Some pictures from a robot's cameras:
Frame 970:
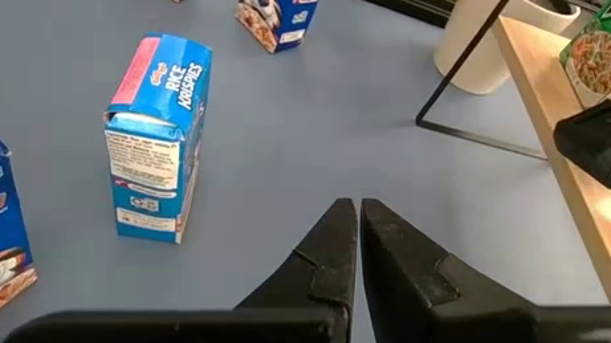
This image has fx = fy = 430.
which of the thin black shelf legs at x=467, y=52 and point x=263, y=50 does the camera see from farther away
The farther one is point x=263, y=50.

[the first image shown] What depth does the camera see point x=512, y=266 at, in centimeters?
39.3 cm.

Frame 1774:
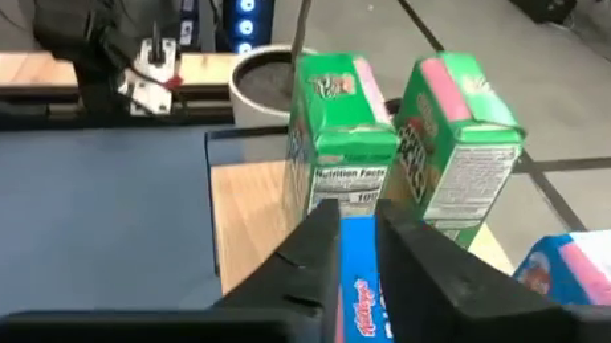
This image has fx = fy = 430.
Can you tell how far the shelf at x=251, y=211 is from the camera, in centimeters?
The camera is 31.2 cm from the shelf at x=251, y=211.

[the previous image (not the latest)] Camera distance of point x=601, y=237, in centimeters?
That's 22.9 cm.

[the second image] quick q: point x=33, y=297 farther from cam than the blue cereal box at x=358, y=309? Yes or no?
Yes.

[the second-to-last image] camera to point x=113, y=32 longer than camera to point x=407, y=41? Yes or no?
No.

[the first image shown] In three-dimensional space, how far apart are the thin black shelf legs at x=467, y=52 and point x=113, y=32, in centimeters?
It comes to 34.1 cm.

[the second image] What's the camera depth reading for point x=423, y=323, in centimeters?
Its depth is about 7.1 cm.

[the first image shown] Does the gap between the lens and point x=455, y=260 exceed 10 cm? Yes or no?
No.

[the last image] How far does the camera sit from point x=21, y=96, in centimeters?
About 57.8 cm from the camera.

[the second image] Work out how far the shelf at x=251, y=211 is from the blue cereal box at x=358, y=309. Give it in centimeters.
It comes to 19.2 cm.

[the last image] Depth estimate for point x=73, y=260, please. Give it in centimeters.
About 43.6 cm.

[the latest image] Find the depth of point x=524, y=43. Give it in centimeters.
It's 274.4 cm away.

